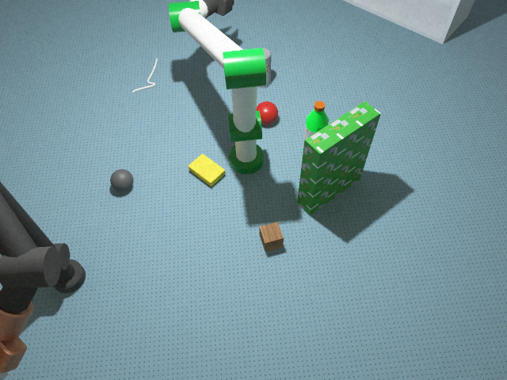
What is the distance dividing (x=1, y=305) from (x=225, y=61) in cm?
62.2

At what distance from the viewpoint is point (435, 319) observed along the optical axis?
1.117m

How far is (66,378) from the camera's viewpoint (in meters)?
1.055

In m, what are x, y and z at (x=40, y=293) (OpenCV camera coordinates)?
(-0.562, 0.272, 1.174)

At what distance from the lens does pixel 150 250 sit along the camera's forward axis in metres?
1.237

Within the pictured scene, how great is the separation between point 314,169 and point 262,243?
0.266 m

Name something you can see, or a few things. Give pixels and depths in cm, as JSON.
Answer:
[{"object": "ball", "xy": [121, 180], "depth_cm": 129.7}, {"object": "sponge", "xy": [207, 170], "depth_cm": 134.8}]

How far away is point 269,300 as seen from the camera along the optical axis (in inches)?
45.34

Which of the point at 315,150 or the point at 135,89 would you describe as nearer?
the point at 315,150

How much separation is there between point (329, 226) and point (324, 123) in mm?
294

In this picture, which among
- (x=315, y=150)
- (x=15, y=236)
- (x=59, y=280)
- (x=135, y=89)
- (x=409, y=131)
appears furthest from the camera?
(x=135, y=89)

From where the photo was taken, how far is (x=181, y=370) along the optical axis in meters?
1.060

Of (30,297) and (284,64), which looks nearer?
(30,297)

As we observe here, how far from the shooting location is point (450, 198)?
131.2cm

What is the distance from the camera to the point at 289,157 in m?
1.406

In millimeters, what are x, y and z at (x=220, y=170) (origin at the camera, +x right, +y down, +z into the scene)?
(-99, -59, 1347)

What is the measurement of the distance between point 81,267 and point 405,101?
115.6cm

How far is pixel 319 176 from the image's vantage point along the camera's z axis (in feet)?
3.735
